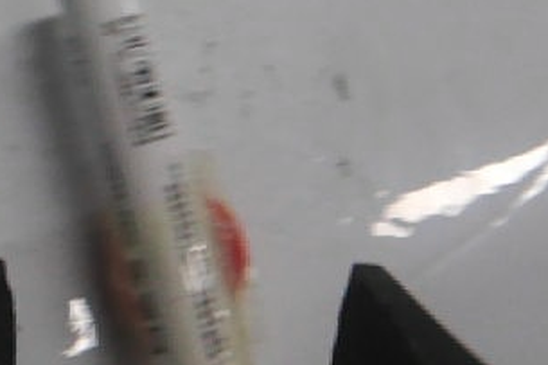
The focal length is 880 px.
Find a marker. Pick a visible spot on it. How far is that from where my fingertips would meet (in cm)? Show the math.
Where the fingertips would meet: at (175, 323), depth ≈ 11.6 cm
Marker: at (148, 180), depth ≈ 17.1 cm
Ahead = object depth - fingertip depth = 17.1 - 11.6 = 5.5 cm
Right of the fingertips ≈ -0.5 cm
Down from the fingertips ≈ -1.2 cm
Straight-line distance = √(ahead² + right² + down²) = √(5.5² + (-0.5)² + (-1.2)²) = 5.7 cm
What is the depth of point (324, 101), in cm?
21.8
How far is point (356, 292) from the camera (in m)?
0.105
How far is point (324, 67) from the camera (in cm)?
22.0
